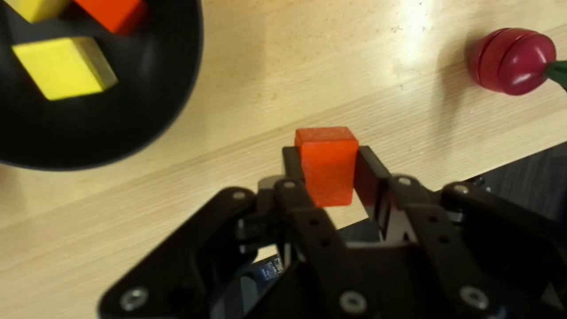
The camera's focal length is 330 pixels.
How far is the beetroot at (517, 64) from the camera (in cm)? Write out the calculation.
Physical size ~ 5.2 cm
Edges: (517, 28), (517, 95)
Size in the image = 95 - 28 = 67 px
Depth = focal length * physical size / size in the image = 330 * 5.2 / 67 = 25.6 cm
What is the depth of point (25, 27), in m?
0.236
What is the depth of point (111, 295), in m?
0.075
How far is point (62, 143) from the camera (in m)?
0.229
